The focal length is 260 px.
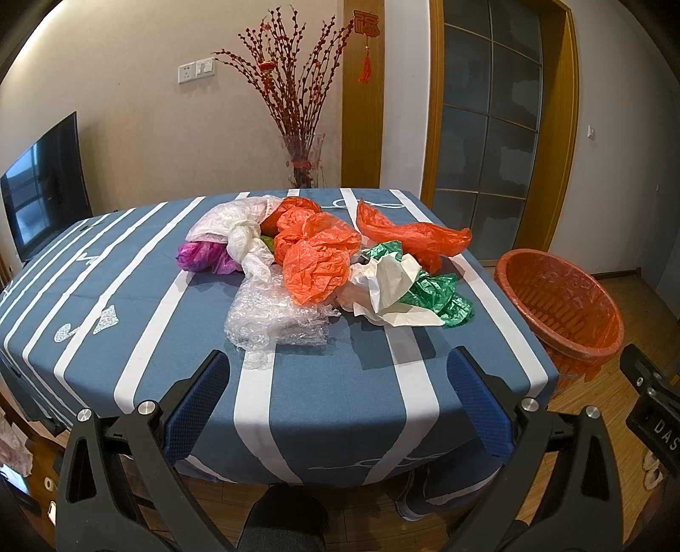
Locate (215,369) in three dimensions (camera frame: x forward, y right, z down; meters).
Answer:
(0.094, -0.051, 0.037)

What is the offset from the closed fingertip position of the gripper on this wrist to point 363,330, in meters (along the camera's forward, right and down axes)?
(0.129, 0.023, 0.017)

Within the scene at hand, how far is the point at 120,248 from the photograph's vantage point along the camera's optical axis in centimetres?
39.8

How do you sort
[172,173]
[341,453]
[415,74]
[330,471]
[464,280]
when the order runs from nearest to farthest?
1. [341,453]
2. [330,471]
3. [464,280]
4. [415,74]
5. [172,173]

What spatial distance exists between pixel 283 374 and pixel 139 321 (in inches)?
7.75

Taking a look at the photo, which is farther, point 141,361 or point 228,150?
point 228,150

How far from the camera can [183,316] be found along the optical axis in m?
0.260

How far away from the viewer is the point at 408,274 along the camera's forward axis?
23.0 cm

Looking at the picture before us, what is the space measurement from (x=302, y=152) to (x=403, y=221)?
0.371 metres

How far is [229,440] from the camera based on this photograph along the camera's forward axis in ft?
0.590

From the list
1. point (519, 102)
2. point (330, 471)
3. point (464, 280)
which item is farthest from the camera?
point (519, 102)

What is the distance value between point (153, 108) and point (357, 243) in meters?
1.081

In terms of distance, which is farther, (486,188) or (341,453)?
(486,188)

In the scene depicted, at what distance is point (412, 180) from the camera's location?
3.417 ft

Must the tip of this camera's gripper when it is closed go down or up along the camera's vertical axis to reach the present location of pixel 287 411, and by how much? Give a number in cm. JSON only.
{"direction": "down", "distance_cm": 6.8}

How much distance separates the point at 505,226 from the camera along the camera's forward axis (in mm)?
1531

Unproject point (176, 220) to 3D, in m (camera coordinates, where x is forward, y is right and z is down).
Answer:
(0.496, -0.368, -0.131)

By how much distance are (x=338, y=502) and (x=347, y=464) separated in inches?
27.11

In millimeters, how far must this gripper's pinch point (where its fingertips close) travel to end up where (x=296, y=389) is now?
98

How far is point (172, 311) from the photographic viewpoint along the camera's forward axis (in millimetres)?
265

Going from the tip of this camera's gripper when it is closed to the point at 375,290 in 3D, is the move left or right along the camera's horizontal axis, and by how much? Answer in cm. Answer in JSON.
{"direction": "right", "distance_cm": 2.8}

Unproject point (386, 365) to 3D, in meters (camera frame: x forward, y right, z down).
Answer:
(0.225, 0.041, 0.077)

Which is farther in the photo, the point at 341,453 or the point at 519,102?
the point at 519,102

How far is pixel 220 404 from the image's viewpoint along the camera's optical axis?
181 millimetres

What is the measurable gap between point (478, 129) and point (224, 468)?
1.677 metres

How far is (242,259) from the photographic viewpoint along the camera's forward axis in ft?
0.893

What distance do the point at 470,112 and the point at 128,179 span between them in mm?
1749
